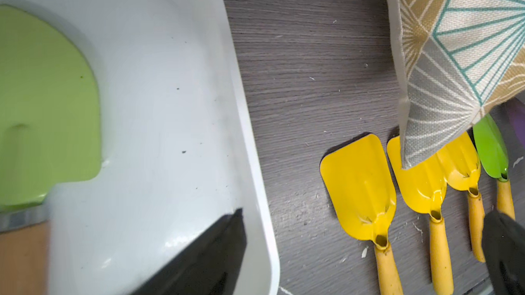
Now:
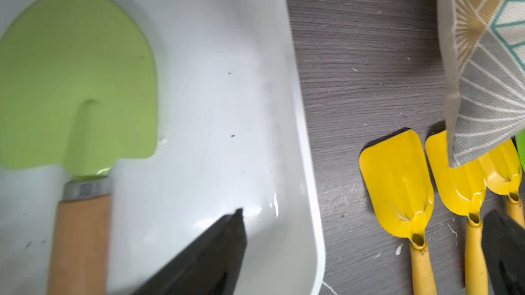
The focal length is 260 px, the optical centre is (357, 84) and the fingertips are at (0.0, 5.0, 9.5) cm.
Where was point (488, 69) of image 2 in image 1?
[431, 74]
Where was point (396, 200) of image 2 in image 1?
[358, 204]
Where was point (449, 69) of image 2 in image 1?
[399, 75]
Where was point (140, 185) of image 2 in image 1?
[81, 209]
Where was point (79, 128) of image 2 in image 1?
[7, 154]
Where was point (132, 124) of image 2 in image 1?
[69, 147]
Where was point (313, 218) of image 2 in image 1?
[266, 229]
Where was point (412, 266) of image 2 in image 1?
[377, 267]
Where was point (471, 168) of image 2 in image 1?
[431, 167]
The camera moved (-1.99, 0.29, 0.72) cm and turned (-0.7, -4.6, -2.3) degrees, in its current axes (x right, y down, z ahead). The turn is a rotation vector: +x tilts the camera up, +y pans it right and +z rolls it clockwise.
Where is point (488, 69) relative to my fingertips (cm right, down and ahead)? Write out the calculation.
Match in image 1: (431, 74)
Lens distortion: small
With the camera's turn undone = (431, 74) rotated by (0.7, 4.6, 2.3) degrees = (455, 74)
Shift in x = 455 - 488 = -33 px
Pixels from centre = 455 - 357 = 98 px
Depth = (focal length * move right - pixels from centre * move ahead) / shift = (260 * (-1.99) - 98 * 0.72) / (-33) = (-517.4 - 70.56) / (-33) = -587.96 / (-33) = 17.8 cm
Right of the camera = (x - centre x) * depth / focal length = (488 - 357) * 17.8 / 260 = 9.0 cm
Down from the camera = (y - centre y) * depth / focal length = (69 - 84) * 17.8 / 260 = -1.0 cm
Offset = (right, down, depth) - fingertips = (9.0, -1.0, 17.8) - (0.0, 5.0, 9.5) = (9.0, -6.0, 8.3) cm
Between the fingers? no
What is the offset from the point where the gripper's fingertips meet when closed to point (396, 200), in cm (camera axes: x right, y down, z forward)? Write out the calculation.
Match in image 1: (358, 204)
Lens distortion: small
With the camera's turn undone = (358, 204) rotated by (0.7, 4.6, 2.3) degrees = (374, 201)
Shift in x = 374 - 396 = -22 px
Pixels from centre = 374 - 357 = 17 px
Depth = (focal length * move right - pixels from centre * move ahead) / shift = (260 * (-1.99) - 17 * 0.72) / (-22) = (-517.4 - 12.24) / (-22) = -529.64 / (-22) = 24.1 cm
Right of the camera ≈ 3.7 cm
Down from the camera ≈ 10.1 cm
Offset = (right, down, depth) - fingertips = (3.7, 10.1, 24.1) - (0.0, 5.0, 9.5) = (3.7, 5.1, 14.6) cm
Between the fingers? no
